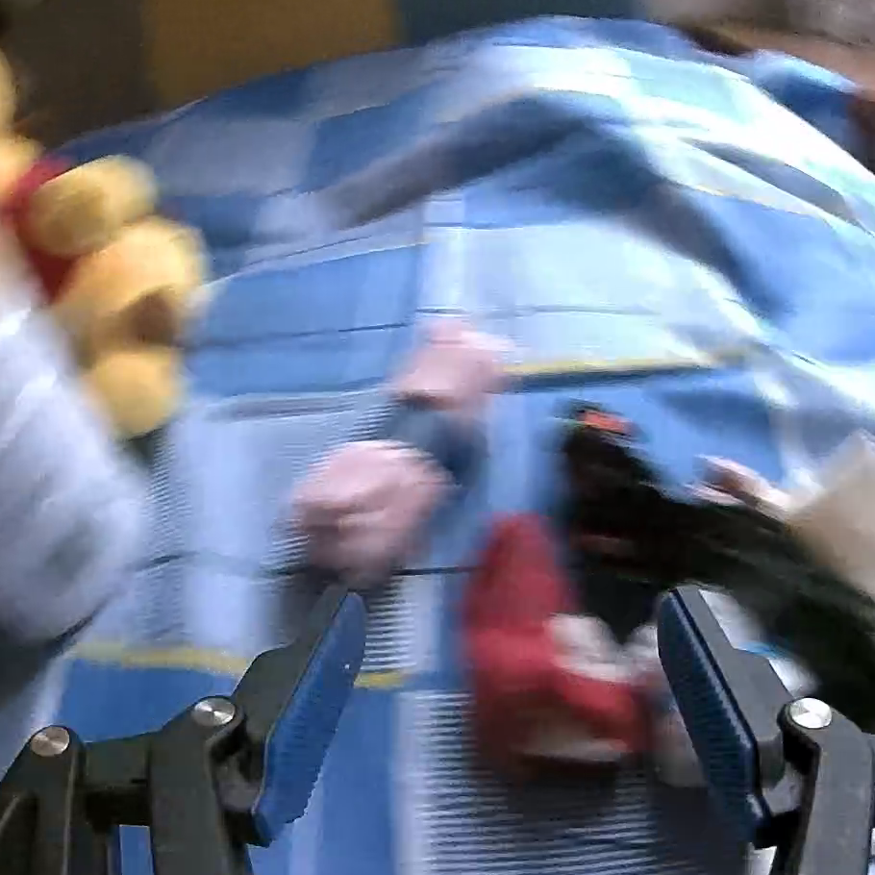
What's the minimum gripper opening that fits around the red sock near [552, 687]?
=> Probably around 49 millimetres.
From the camera, how far is the blue plaid bedspread near [627, 206]?
=> It's 395 millimetres away.
how far apart the red sock near [552, 687] and the blue plaid bedspread near [627, 206]
=> 341 millimetres or so.
So how far away from us is the red sock near [552, 687] in this picture?
=> 163 millimetres.
